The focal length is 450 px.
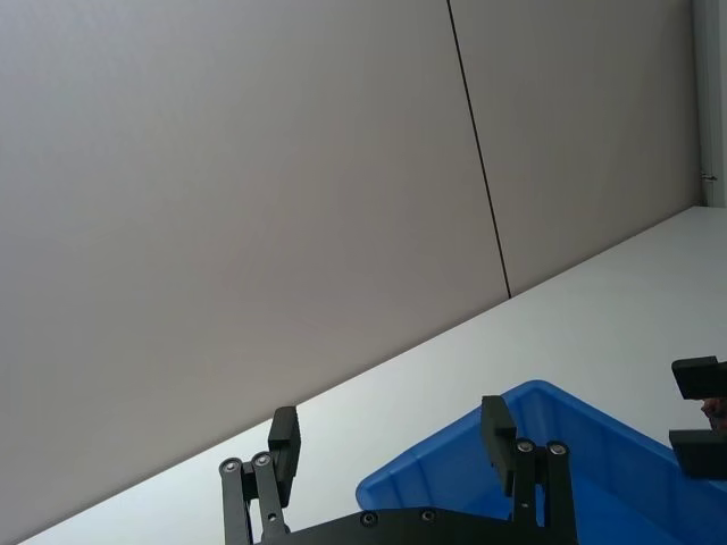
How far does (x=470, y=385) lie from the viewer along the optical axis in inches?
20.16

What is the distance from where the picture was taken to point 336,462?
0.455m

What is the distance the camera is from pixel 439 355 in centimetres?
59.3

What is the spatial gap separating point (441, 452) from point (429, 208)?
358 mm

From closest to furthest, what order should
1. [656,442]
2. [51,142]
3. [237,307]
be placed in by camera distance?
[656,442] < [51,142] < [237,307]

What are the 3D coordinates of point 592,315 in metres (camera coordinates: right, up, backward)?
(0.297, -0.052, -0.575)

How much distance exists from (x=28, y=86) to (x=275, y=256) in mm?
289

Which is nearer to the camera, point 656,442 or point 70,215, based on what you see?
point 656,442

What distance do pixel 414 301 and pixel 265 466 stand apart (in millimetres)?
494

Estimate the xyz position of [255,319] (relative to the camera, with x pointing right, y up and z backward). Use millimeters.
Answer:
(-131, -55, -546)

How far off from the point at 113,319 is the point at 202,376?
0.120 meters

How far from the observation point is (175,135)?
1.555 ft

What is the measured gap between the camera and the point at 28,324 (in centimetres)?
44.8

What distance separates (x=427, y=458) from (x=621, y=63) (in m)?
0.701

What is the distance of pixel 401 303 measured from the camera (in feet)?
2.081

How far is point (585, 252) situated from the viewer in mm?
761

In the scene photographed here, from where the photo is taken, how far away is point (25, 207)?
431 mm

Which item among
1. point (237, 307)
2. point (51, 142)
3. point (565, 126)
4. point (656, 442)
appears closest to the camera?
point (656, 442)

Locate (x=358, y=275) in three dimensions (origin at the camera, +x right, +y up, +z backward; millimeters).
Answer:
(-5, -1, -594)

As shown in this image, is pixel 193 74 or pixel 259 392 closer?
pixel 193 74

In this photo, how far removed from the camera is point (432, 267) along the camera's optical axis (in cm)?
64.4

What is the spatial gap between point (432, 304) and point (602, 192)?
367 millimetres

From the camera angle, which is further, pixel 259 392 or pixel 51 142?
pixel 259 392
